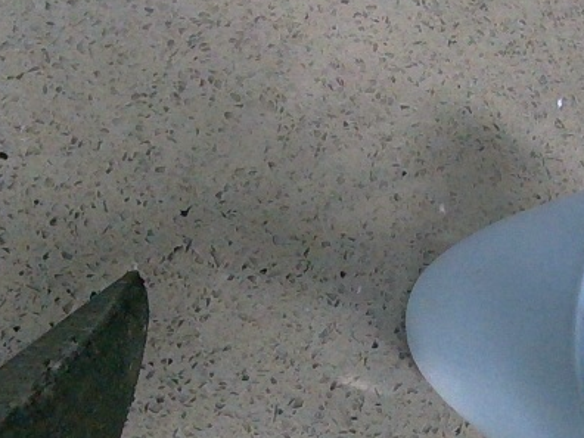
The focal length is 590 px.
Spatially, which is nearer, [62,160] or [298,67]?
[62,160]

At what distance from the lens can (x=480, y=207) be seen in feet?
0.709

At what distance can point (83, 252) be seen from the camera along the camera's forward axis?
0.590ft

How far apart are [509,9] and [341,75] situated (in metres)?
0.083

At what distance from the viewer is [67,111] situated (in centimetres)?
18.5

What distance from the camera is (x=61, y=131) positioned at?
183 mm

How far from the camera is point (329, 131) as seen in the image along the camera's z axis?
0.205m

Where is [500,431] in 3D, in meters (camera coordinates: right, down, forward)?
(0.050, 0.051, 0.141)

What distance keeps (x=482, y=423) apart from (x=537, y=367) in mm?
47

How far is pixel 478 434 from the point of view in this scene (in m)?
0.204

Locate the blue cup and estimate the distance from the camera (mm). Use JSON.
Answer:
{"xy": [528, 320], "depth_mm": 117}

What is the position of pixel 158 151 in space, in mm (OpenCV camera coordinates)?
(-42, -22, 190)

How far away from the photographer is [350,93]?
8.24 inches

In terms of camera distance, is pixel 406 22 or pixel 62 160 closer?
pixel 62 160

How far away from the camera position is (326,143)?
0.204 metres

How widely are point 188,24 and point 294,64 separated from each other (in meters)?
0.038

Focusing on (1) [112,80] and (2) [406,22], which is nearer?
(1) [112,80]

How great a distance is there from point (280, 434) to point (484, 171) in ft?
0.389
